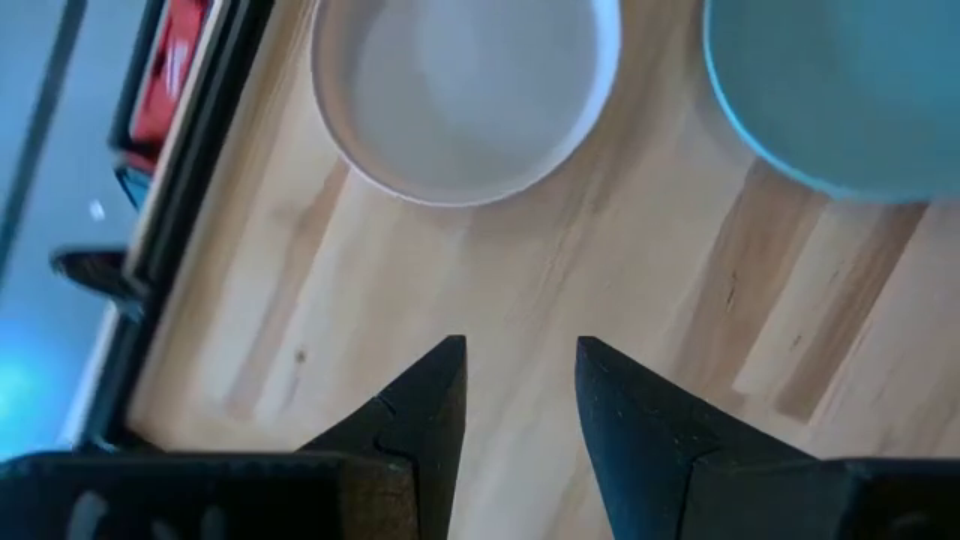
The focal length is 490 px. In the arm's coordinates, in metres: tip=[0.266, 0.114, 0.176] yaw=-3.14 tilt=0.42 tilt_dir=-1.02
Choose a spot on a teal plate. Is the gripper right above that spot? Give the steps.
Teal plate: at (834, 69)
Spot straight below the gripper: (571, 307)
Error right in the image: about 0.140 m
Error up in the image: about 0.130 m
Image right, in the arm's axes = (cos(yaw), sin(yaw)) = (cos(-3.14), sin(-3.14)) = (-1.000, -0.002)
Image up, in the arm's axes = (-sin(yaw), cos(yaw)) = (0.002, -1.000)
Move = error right * image right + error up * image up = 0.140 * (-1.000, -0.002) + 0.130 * (0.002, -1.000) = (-0.140, -0.130) m
Goal = tip + move = (0.266, 0.114) + (-0.140, -0.130) = (0.126, -0.016) m
Length of the move = sqrt((-0.140)^2 + (-0.130)^2) = 0.191 m
Lined up (within 0.02 m)? 0.191 >= 0.02, so no
